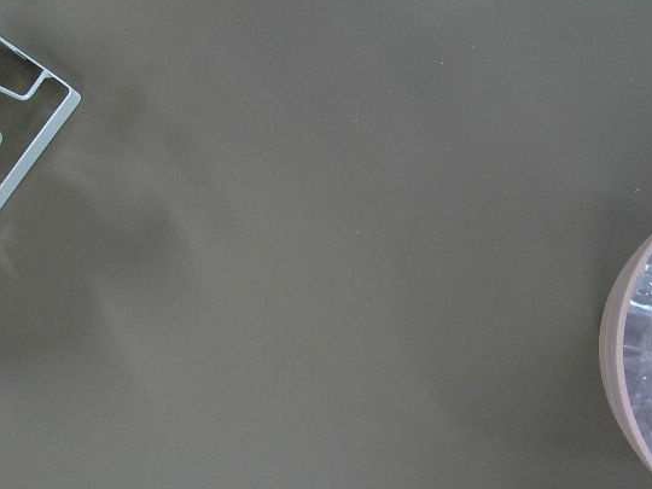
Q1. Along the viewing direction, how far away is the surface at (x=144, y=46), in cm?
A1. Approximately 42.1 centimeters.

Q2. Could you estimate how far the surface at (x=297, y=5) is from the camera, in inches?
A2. Approximately 16.5 inches.

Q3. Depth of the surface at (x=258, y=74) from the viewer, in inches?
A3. Approximately 16.3 inches.

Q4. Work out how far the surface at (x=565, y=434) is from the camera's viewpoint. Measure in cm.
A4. Approximately 36.9 centimeters.

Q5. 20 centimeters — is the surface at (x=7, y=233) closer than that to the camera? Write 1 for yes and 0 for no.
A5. 0

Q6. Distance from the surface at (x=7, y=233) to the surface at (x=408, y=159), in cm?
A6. Approximately 29.4 centimeters.

